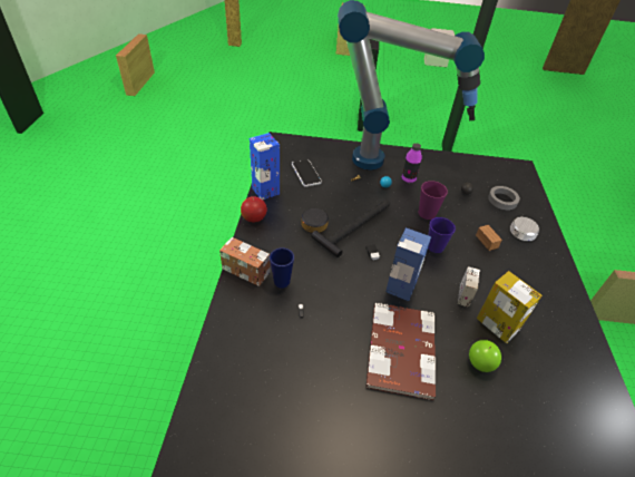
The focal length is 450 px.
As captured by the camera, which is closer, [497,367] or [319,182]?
[497,367]

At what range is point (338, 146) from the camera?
1.75 metres

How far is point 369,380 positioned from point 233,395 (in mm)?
313

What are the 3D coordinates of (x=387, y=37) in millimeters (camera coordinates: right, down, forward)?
(211, -608, 1321)

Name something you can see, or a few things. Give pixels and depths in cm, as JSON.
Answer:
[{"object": "box", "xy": [508, 305], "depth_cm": 110.8}, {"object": "cup", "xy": [282, 271], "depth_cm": 119.9}, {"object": "can", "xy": [524, 229], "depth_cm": 142.8}]

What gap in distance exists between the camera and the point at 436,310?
4.054ft

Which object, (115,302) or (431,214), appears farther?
(115,302)

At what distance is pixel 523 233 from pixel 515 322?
41.2 centimetres

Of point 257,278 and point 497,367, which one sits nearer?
point 497,367

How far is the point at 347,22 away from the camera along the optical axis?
4.183 ft

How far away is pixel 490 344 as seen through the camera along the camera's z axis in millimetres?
1091

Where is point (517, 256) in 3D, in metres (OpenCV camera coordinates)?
(0.626, 0.057, 1.389)

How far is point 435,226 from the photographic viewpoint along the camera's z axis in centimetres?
138.0

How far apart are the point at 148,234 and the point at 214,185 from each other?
467 mm

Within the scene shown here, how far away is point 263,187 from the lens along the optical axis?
1.48m

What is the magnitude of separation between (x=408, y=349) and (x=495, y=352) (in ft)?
0.67

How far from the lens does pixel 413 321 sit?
3.892ft

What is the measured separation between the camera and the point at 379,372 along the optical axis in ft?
3.55
